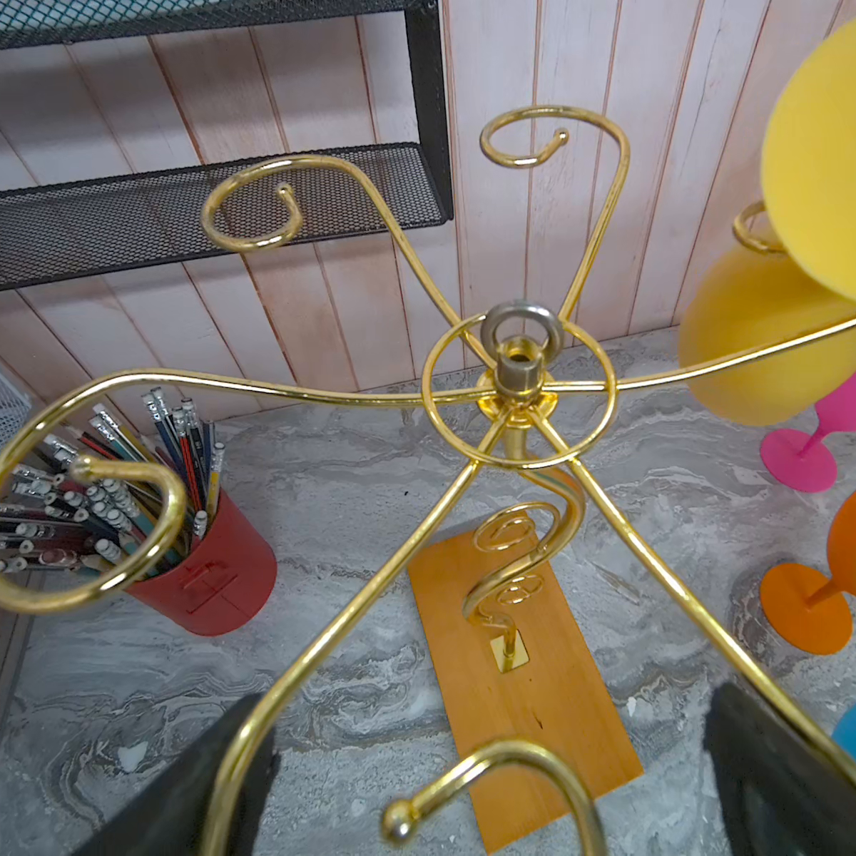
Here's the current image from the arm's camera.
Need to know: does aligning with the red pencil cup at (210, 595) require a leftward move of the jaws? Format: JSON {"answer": true}
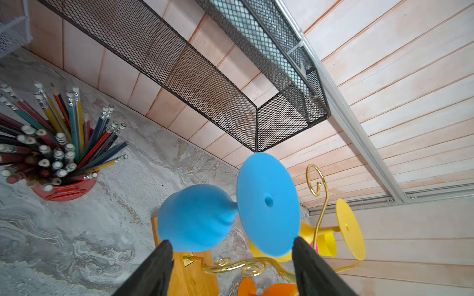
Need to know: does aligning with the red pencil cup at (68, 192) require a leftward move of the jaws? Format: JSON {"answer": true}
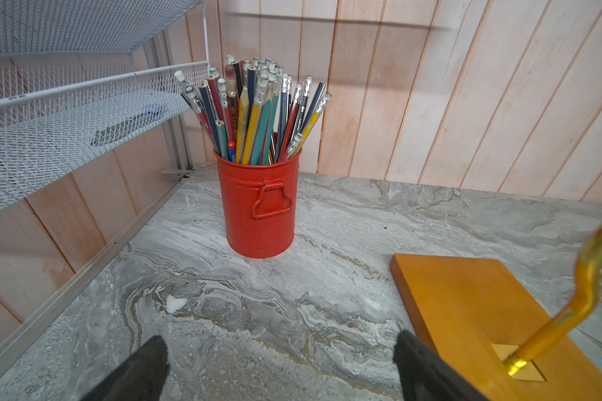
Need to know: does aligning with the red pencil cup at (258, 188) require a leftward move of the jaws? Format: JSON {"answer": true}
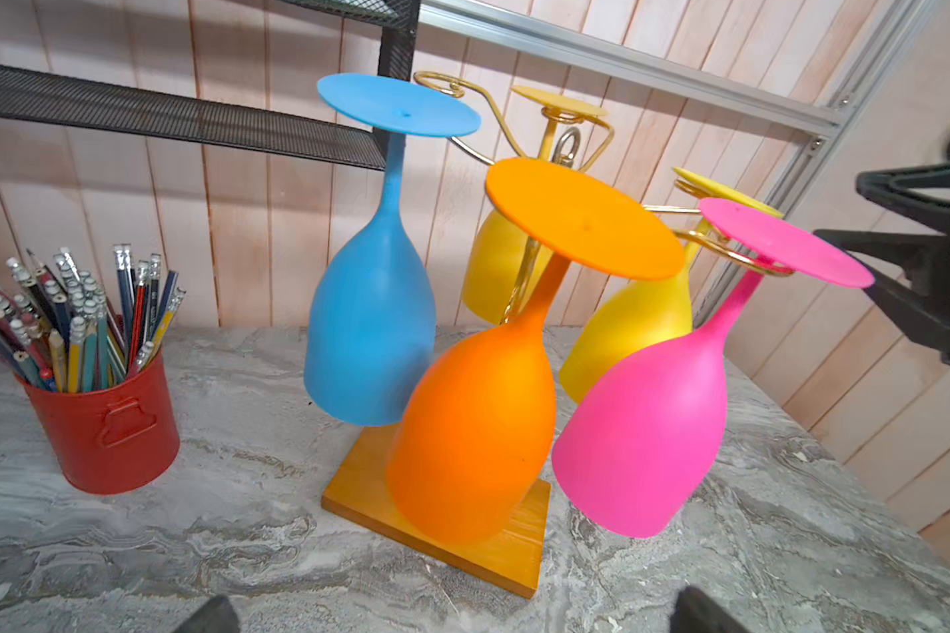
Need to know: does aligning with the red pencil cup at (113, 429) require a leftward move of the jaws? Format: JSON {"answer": true}
